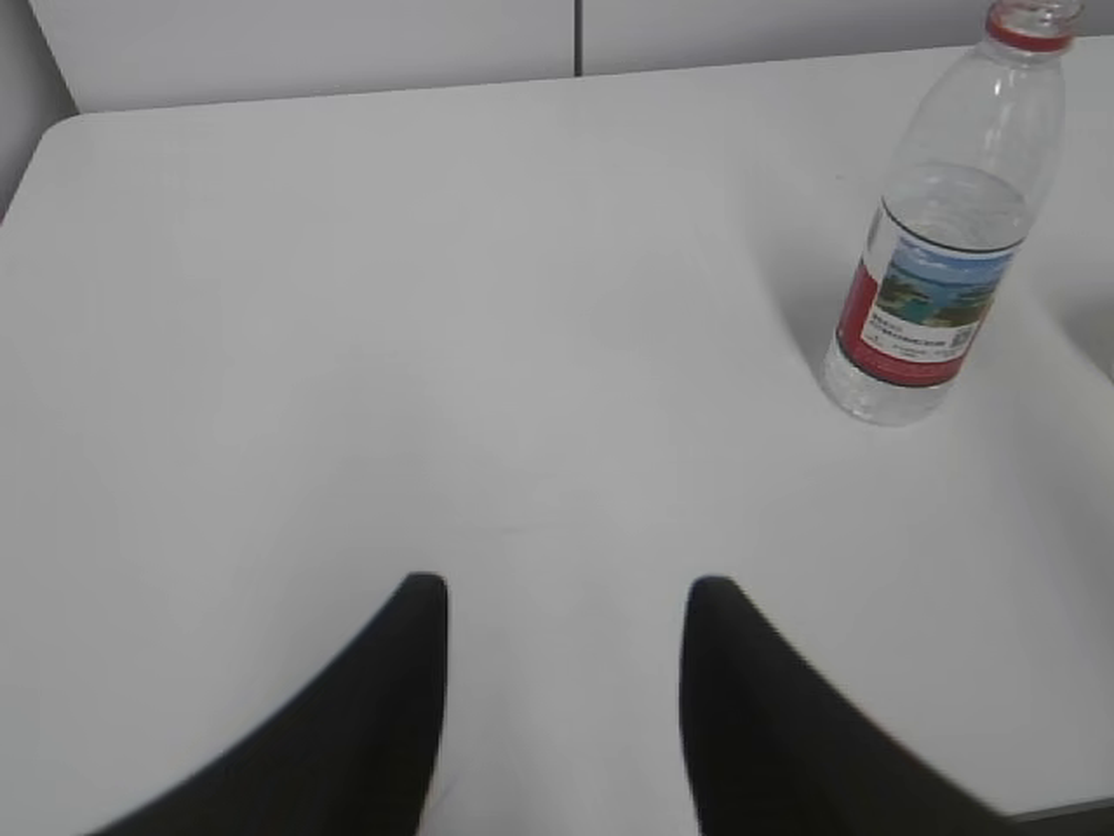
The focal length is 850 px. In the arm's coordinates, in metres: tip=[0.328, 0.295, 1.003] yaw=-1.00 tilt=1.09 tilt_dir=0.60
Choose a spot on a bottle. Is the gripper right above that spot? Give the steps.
Bottle: pixel (940, 227)
Where the gripper would land: below the picture
Offset right in the picture ≈ 0.148 m
Offset up in the picture ≈ 0.236 m
Picture right, in the arm's axes = (cos(yaw), sin(yaw)) = (cos(-1.00), sin(-1.00)) = (0.540, -0.841)
Picture up, in the arm's axes = (-sin(yaw), cos(yaw)) = (0.841, 0.540)
Move = offset right * picture right + offset up * picture up = 0.148 * (0.540, -0.841) + 0.236 * (0.841, 0.540) = (0.278, 0.003) m
Target = tip + move = (0.328, 0.295) + (0.278, 0.003) = (0.606, 0.298) m
Length of the move = sqrt(0.278^2 + 0.003^2) = 0.278 m
Lined up (within 0.02 m)? 0.278 >= 0.02, so no
